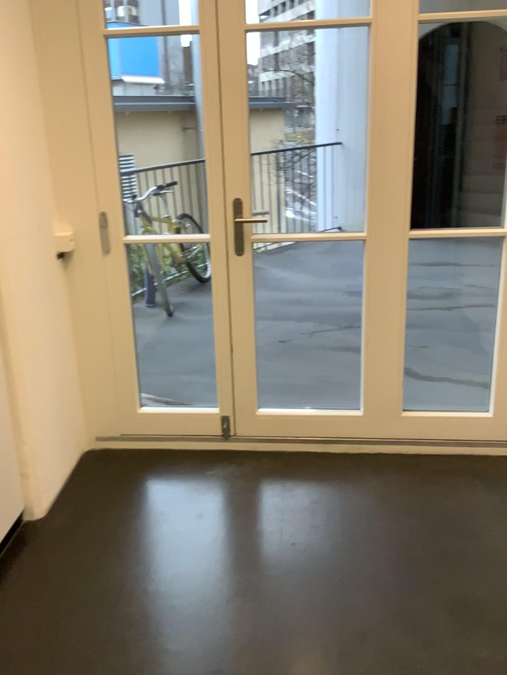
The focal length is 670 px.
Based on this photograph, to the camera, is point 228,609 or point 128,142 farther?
point 128,142

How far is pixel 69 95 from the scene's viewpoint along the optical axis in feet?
8.26

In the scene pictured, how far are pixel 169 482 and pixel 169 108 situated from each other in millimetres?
2660

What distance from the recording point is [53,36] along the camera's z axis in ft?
8.05

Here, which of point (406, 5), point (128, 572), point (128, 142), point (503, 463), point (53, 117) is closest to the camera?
point (128, 572)

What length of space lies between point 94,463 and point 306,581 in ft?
3.85

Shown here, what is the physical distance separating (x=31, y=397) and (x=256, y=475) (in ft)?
3.14

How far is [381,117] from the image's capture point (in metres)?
2.47

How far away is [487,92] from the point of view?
3874mm

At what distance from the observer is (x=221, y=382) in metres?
2.87

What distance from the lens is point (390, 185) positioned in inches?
101

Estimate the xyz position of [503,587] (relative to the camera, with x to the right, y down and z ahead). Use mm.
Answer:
(763, 767, 2085)

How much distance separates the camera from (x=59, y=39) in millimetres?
2453

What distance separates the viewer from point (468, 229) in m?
2.74

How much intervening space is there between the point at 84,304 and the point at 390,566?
155cm

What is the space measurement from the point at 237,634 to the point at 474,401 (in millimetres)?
1955

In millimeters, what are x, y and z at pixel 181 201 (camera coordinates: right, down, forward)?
(-487, -921, 4479)

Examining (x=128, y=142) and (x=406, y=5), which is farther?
(x=128, y=142)

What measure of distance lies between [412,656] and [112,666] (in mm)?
811

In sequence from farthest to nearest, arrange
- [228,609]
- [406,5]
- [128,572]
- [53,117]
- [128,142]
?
[128,142] > [53,117] > [406,5] > [128,572] > [228,609]

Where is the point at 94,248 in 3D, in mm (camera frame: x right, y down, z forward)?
(-656, -367, 2718)

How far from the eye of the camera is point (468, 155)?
4.09 metres

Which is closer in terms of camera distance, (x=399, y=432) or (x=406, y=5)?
(x=406, y=5)
